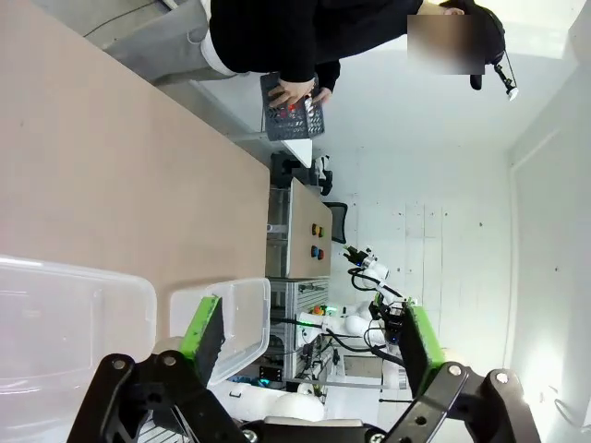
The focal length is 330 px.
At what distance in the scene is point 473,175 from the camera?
133.94 inches

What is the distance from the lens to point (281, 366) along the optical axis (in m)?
1.996

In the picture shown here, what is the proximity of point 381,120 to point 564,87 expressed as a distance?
73.03 inches

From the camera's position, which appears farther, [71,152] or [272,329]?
[272,329]

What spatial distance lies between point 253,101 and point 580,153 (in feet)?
8.457

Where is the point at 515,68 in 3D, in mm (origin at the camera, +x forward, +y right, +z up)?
(2025, 1740, 1245)

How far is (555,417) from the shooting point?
1.758 m

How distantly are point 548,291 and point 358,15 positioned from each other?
2.873 m

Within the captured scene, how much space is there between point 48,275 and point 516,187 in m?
4.043

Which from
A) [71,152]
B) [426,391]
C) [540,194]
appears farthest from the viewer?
[540,194]

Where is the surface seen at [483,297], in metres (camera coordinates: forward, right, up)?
(3.185, 2.040, -0.774)

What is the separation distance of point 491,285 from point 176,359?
3.816 m

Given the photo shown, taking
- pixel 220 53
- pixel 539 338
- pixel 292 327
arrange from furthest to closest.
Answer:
pixel 539 338 > pixel 292 327 > pixel 220 53

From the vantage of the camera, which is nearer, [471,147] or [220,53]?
[220,53]

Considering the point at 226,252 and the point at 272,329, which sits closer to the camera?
the point at 226,252

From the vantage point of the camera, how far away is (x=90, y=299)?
451 mm

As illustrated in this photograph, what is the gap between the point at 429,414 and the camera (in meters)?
0.075

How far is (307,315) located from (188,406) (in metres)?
2.039

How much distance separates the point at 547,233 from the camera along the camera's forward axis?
2477 mm

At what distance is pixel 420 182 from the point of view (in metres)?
3.571

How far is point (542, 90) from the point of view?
217.0 cm

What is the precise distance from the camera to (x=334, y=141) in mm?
3692

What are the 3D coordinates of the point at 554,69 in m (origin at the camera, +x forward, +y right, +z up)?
(1.856, 2.052, 1.241)
